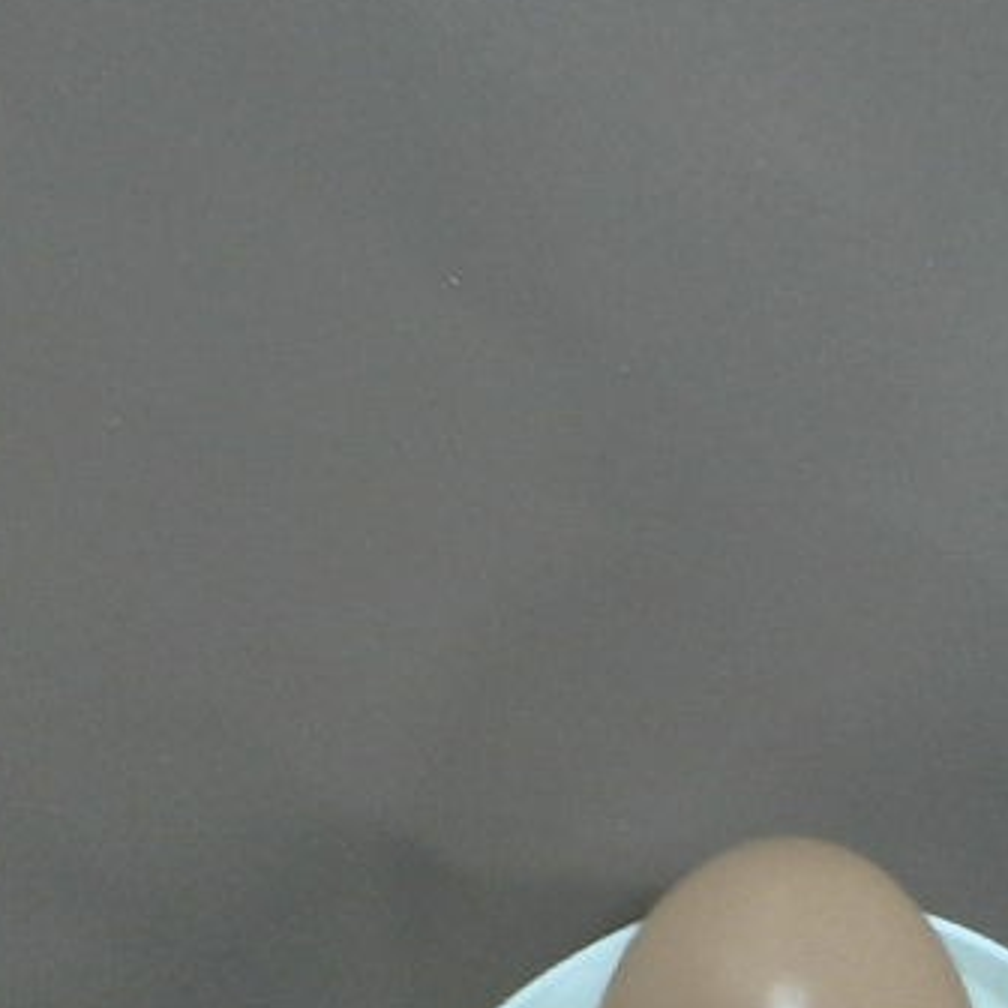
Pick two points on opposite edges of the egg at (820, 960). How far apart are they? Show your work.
Actual size ≈ 3.6 cm
Edges: (622, 960), (949, 960)
Size in pixels = 949 − 622 = 327 px
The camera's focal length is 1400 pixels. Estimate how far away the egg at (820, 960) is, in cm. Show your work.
Depth = focal length × actual size / size in pixels = 1400 × 3.6 / 327 = 15.4 cm
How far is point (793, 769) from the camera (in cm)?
22.9
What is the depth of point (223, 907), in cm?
21.8
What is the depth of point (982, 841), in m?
0.231
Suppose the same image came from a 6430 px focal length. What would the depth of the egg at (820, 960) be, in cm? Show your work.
Depth = focal length × actual size / size in pixels = 6430 × 3.6 / 327 = 70.8 cm
